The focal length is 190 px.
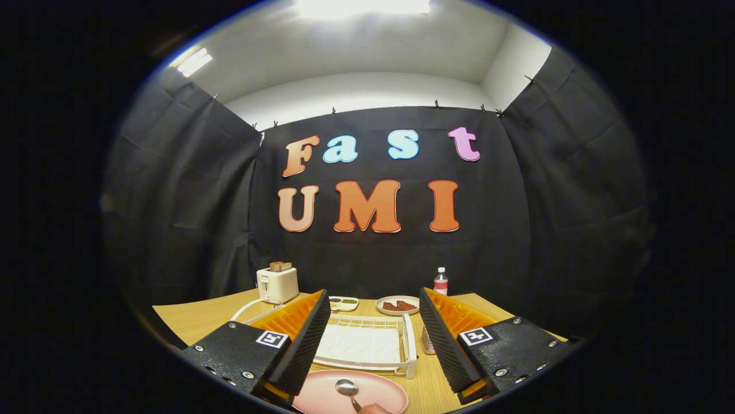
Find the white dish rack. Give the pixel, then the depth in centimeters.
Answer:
(367, 344), 39.0 centimeters

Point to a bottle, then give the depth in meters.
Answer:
(440,282), 0.700 meters

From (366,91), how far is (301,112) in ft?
2.39

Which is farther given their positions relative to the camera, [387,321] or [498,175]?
[498,175]

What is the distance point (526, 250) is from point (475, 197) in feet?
1.61

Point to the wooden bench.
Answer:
(195, 322)

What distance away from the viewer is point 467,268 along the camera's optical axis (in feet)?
2.83

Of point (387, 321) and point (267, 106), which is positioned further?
point (267, 106)

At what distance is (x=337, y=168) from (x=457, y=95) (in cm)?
168.9

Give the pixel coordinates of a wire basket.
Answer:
(427,340)

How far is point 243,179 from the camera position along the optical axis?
1015 millimetres

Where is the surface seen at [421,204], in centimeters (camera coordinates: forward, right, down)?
(94.5, 25.5, -5.9)

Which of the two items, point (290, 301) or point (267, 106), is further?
point (267, 106)

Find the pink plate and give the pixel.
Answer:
[322,394]

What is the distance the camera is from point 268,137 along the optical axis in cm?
118.6

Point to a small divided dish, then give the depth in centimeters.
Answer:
(343, 302), 74.7 centimeters

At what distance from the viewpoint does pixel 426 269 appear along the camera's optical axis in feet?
2.91

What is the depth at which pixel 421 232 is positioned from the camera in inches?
36.31

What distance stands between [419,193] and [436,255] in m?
0.37

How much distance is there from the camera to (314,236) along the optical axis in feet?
3.22

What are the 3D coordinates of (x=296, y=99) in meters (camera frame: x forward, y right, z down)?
(1.594, -0.838, -1.464)

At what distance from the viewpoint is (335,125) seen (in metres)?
1.13

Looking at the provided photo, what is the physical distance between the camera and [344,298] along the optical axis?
32.37 inches
